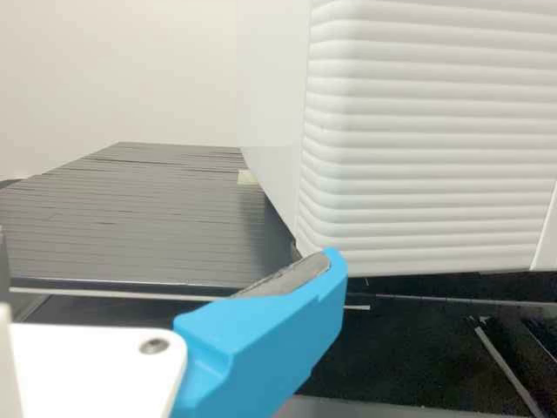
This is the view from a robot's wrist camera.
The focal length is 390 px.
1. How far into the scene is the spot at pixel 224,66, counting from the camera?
24.3 inches
